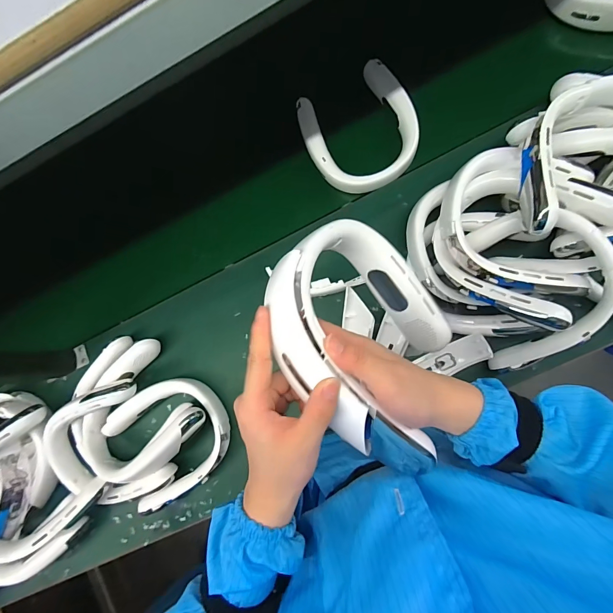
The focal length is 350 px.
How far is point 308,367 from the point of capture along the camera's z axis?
0.254 meters

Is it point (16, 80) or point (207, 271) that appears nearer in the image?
point (16, 80)

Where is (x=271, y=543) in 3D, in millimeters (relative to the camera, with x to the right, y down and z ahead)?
(-26, 179, 262)

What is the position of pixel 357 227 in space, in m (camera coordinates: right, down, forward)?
(0.051, -0.078, 0.341)

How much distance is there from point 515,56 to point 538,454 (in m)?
0.731

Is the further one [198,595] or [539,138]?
[539,138]

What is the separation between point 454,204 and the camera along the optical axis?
46.5 cm

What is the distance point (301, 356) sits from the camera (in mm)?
256

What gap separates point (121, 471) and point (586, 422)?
61.7cm

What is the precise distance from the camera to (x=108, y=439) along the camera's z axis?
631 mm

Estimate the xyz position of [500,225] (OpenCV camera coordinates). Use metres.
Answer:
(0.267, -0.112, 0.478)

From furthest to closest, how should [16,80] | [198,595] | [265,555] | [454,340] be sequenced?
[454,340]
[198,595]
[265,555]
[16,80]

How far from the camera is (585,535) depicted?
0.207 metres

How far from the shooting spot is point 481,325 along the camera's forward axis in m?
0.518

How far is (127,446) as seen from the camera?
640 millimetres

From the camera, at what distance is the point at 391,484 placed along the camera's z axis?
29.6 cm

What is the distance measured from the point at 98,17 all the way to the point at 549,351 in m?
0.579

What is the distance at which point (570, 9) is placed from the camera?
575 mm

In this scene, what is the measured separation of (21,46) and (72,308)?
27.68 inches

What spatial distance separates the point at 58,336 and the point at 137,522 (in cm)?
43.4

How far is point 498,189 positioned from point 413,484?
1.405 ft

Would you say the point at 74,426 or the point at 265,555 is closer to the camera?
the point at 265,555

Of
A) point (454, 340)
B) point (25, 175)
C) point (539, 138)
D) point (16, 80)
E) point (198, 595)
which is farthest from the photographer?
point (25, 175)
